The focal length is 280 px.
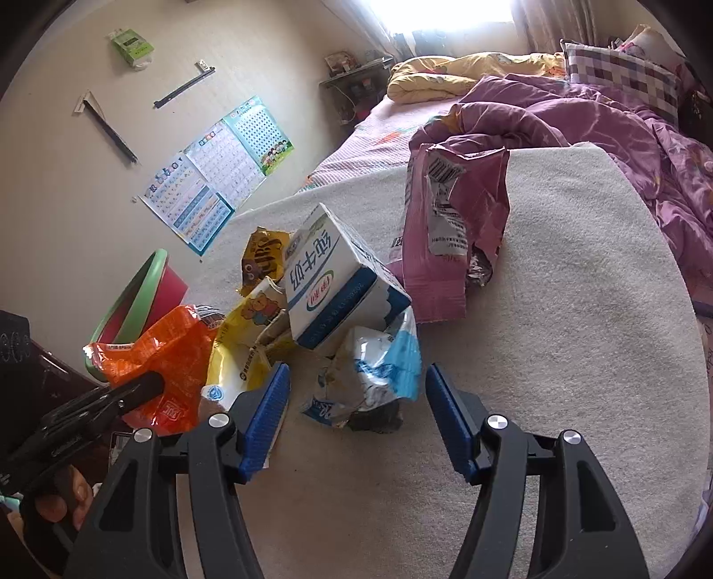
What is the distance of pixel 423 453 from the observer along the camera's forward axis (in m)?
0.125

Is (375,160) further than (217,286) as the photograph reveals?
Yes

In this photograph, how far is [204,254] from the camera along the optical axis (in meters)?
1.544

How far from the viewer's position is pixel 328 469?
139mm

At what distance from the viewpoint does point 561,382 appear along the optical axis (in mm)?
111

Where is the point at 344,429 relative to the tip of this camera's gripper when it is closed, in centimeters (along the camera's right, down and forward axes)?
(-0.9, 4.0, 2.2)

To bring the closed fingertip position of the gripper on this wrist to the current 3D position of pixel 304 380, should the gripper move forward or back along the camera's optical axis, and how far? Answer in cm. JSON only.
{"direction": "forward", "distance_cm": 5.3}

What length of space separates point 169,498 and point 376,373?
0.088m

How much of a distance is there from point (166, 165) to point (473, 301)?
1.779 m

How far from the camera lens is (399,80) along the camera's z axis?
122.6 cm

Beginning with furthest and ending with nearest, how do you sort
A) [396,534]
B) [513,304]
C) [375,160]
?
[375,160] → [513,304] → [396,534]

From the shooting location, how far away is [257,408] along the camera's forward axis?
0.082 meters

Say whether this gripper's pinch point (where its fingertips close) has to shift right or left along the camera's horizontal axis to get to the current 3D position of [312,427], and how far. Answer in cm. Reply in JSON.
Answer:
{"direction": "left", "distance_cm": 3.0}

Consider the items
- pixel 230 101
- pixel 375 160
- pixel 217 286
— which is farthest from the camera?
pixel 230 101

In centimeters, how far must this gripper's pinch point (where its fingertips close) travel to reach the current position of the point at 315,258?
6.9

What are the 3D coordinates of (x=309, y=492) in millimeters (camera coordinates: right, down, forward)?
(-28, 116, 134)

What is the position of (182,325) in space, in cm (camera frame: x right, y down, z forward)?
(-12.3, 1.7, 16.4)

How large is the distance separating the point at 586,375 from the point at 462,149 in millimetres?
637

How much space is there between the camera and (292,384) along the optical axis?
0.184 m

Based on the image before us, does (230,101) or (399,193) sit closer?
(399,193)

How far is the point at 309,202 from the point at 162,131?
1.627 meters

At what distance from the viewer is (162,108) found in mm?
1034

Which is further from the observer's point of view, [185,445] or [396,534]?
[396,534]

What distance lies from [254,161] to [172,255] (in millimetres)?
901

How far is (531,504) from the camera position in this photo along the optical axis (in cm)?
8.4

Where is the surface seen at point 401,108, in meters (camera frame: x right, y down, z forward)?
(0.264, -1.145, 1.321)

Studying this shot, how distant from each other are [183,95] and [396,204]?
1.891 meters
